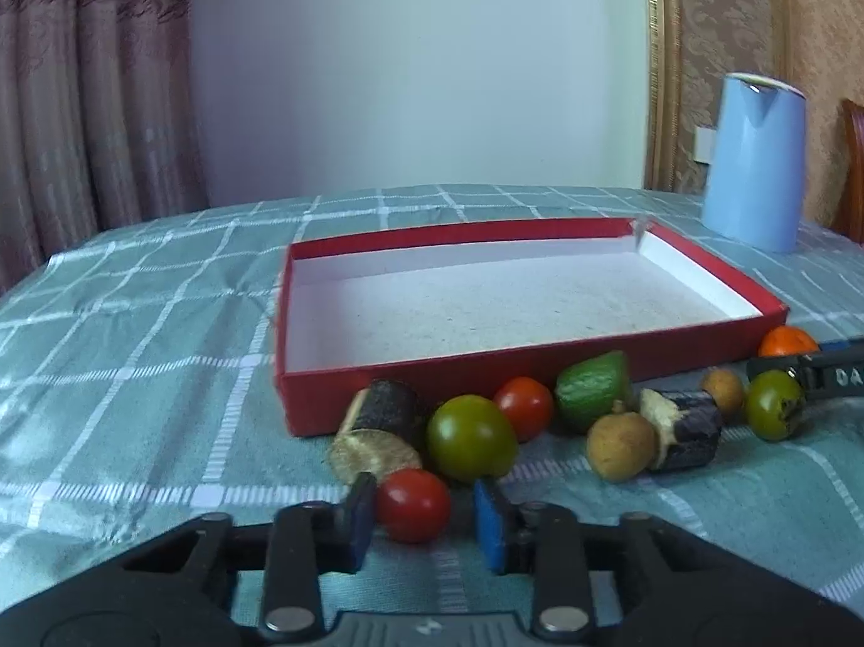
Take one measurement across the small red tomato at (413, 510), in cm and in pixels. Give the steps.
Actual span ~ 2.5 cm
Edge pixels: (413, 469), (413, 543)
Span in the image = 543 - 469 = 74 px
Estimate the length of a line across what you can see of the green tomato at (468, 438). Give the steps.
Actual span ~ 3.3 cm
Edge pixels: (428, 447), (513, 429)
Span in the image = sqrt((513 - 428)**2 + (447 - 429)**2) = 87 px
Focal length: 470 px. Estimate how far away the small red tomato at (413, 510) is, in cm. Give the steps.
Depth = focal length * actual span / span in the image = 470 * 2.5 / 74 = 15.9 cm
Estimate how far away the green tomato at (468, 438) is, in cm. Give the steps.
Depth = focal length * actual span / span in the image = 470 * 3.3 / 87 = 17.8 cm
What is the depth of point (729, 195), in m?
0.490
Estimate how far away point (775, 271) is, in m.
0.394
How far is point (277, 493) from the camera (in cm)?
17.4
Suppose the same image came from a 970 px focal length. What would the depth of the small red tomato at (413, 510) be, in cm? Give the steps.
Depth = focal length * actual span / span in the image = 970 * 2.5 / 74 = 32.8 cm
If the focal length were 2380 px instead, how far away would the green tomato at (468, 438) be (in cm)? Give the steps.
Depth = focal length * actual span / span in the image = 2380 * 3.3 / 87 = 90.3 cm
